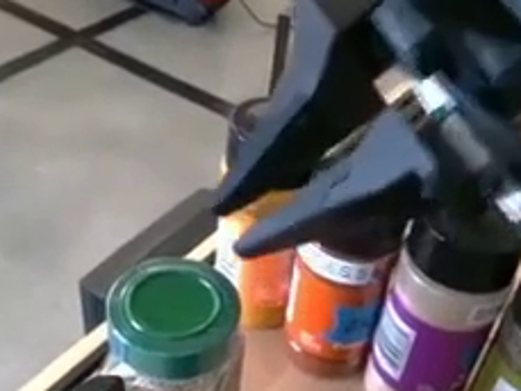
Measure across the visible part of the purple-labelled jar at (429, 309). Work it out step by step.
Physical size: about 4.3 cm
Opposite edges: (389, 294), (489, 331)
Size in pixels = sqrt((489 - 389)^2 + (331 - 294)^2) = 107 px
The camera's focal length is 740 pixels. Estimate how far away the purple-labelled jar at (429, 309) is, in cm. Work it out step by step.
Depth = focal length * physical size / size in pixels = 740 * 4.3 / 107 = 29.7 cm
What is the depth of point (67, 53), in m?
2.277
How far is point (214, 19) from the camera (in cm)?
252.1
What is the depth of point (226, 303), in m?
0.247
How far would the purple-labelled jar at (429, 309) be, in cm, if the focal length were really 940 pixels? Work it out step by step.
Depth = focal length * physical size / size in pixels = 940 * 4.3 / 107 = 37.8 cm
